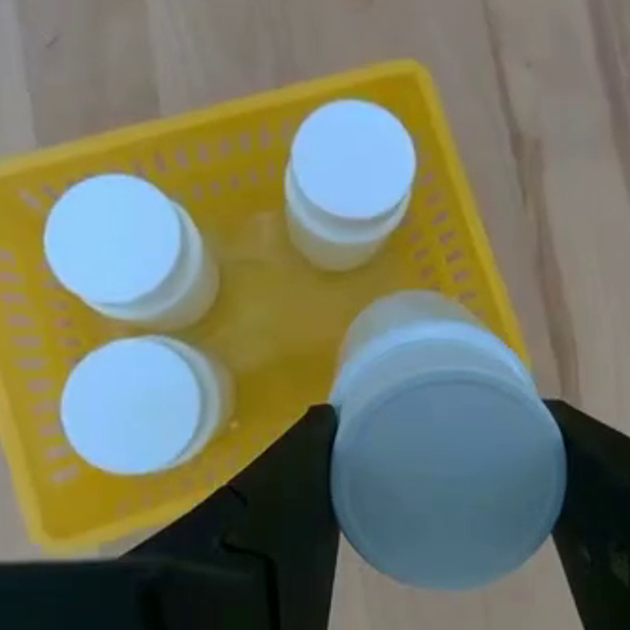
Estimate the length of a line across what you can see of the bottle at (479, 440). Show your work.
Actual size ~ 3.3 cm
Edge pixels: (335, 440), (561, 440)
Apparent size = 561 - 335 = 226 px
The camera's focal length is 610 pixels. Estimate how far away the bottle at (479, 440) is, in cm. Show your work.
Distance = focal length * actual size / apparent size = 610 * 3.3 / 226 = 8.9 cm
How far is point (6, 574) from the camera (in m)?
0.035
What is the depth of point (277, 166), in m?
0.218
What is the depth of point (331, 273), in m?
0.241
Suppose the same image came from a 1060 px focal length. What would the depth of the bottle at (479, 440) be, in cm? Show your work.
Distance = focal length * actual size / apparent size = 1060 * 3.3 / 226 = 15.5 cm
